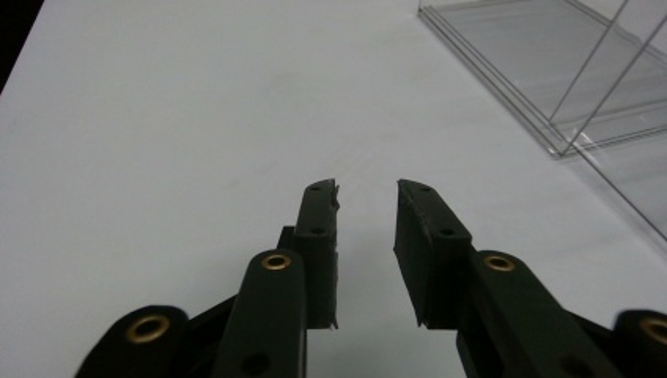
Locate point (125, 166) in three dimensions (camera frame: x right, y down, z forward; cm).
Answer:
(-11.9, -1.3, 19.3)

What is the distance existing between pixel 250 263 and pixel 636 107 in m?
0.282

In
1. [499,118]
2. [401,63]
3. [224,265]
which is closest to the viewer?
[224,265]

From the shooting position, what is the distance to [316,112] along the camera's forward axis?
220 mm

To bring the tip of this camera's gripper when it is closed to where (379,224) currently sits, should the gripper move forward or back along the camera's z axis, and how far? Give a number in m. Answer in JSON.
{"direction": "forward", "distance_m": 0.056}

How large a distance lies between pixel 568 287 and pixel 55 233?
243 millimetres

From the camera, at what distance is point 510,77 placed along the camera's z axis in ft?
0.812

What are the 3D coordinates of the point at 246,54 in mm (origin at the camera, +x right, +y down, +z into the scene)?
(-68, -104, 263)

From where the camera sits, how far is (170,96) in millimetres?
231

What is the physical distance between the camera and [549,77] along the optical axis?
0.815 feet

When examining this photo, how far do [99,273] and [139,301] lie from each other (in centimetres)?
2.6

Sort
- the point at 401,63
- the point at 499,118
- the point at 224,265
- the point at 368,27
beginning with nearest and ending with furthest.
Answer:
the point at 224,265 < the point at 499,118 < the point at 401,63 < the point at 368,27

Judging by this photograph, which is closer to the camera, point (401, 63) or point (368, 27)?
point (401, 63)

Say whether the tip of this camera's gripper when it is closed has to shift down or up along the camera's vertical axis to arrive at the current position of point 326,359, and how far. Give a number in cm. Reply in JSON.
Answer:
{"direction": "down", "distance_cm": 5.9}

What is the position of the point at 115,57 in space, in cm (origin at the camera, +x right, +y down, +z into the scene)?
(-16.8, -10.2, 26.1)

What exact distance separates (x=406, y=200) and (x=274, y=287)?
4.8 cm

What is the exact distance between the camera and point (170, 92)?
0.234m

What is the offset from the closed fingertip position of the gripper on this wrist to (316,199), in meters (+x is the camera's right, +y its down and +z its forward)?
(-0.014, -0.005, -0.019)

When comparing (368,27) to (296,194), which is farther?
(368,27)

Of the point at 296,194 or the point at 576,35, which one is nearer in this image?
the point at 296,194

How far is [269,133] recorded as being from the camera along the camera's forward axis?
0.685 feet

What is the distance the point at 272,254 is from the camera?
0.073 metres

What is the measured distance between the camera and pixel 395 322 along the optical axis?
141 mm

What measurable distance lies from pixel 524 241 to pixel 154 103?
0.774 feet

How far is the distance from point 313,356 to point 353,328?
19mm

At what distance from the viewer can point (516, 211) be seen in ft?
0.574

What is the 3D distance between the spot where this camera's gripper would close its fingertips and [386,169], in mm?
82
